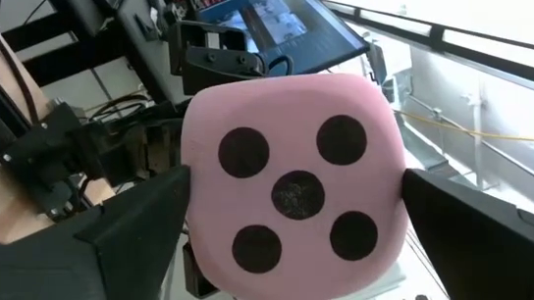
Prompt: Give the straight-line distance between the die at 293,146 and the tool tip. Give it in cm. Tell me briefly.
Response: The straight-line distance between the gripper tips and the die at 293,146 is 1.2 cm.

